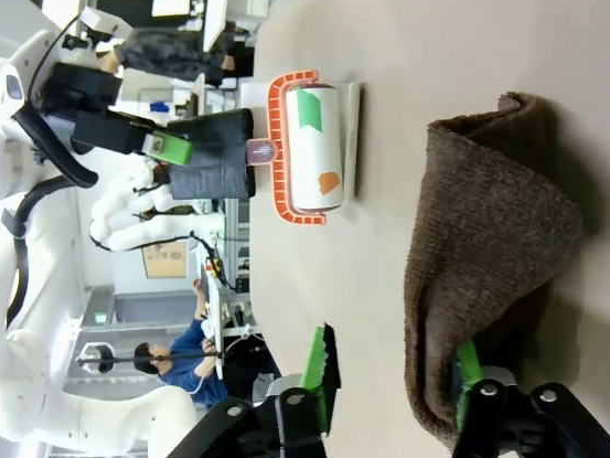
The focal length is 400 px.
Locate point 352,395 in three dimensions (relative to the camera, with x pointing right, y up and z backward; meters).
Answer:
(0.047, -0.167, -0.379)

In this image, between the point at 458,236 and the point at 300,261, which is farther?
the point at 300,261

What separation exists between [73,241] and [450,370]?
5244mm

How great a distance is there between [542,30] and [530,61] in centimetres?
1.8

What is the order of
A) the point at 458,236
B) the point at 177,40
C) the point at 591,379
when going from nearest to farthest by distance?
the point at 458,236, the point at 591,379, the point at 177,40

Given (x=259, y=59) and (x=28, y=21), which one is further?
(x=28, y=21)

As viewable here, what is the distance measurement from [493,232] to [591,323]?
0.273 feet

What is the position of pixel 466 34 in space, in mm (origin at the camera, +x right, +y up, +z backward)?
(94, 114, -205)

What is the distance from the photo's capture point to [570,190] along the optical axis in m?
0.152

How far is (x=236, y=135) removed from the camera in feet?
1.135

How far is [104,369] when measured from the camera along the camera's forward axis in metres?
1.993

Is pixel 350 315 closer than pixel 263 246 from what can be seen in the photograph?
Yes

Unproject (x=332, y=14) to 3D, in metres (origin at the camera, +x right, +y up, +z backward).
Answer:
(0.028, 0.223, -0.380)

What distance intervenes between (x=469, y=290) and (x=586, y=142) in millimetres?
93

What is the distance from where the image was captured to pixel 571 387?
147mm

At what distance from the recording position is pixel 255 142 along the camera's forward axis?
1.136 feet

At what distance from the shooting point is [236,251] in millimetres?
2099

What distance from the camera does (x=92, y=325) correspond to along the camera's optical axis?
4460 mm

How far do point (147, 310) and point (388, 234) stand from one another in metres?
5.038

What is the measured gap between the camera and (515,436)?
8.2 cm

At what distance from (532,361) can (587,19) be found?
16.5 centimetres

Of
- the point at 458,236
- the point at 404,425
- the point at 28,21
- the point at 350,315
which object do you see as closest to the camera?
the point at 458,236

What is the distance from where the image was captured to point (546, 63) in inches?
6.11
